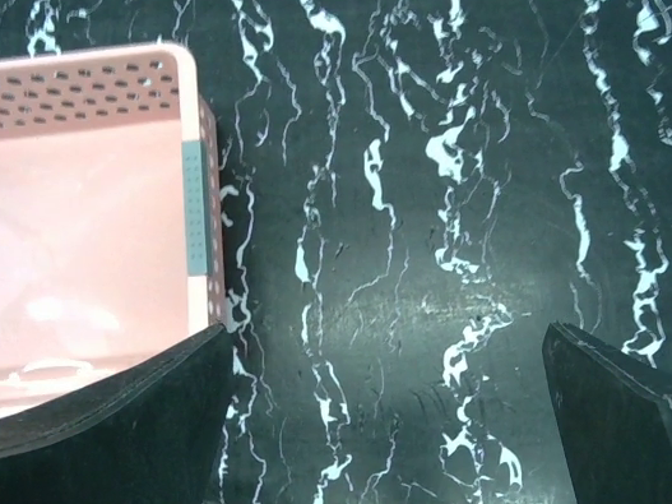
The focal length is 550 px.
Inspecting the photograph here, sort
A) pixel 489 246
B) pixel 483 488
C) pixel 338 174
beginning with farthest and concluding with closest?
pixel 338 174, pixel 489 246, pixel 483 488

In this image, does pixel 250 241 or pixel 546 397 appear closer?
pixel 546 397

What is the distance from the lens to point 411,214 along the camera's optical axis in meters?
0.39

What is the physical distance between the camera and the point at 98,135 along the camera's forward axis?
428 millimetres

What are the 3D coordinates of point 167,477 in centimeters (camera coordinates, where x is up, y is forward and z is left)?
(-4.3, 10.7, 3.1)

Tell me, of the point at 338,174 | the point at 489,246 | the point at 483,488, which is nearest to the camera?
the point at 483,488

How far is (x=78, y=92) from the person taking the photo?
383 mm

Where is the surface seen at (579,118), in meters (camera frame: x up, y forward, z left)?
(0.098, 0.389, -0.179)

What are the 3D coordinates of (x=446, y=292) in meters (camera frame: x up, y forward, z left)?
(-0.028, 0.377, -0.077)

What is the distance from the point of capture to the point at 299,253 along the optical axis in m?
0.40

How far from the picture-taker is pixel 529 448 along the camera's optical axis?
1.146 feet

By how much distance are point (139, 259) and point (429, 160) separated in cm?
21.7

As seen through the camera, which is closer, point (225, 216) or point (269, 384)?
point (269, 384)

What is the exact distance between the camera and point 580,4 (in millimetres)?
407

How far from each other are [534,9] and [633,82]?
0.09m

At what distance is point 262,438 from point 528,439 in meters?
0.18

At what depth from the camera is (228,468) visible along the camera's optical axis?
372mm

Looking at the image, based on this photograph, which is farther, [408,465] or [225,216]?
[225,216]

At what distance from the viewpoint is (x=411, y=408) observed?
14.34 inches

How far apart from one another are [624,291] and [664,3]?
22.8 cm

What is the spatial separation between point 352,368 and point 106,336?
0.17 m

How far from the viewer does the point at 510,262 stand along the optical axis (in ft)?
1.23

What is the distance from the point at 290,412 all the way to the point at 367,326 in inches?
3.06
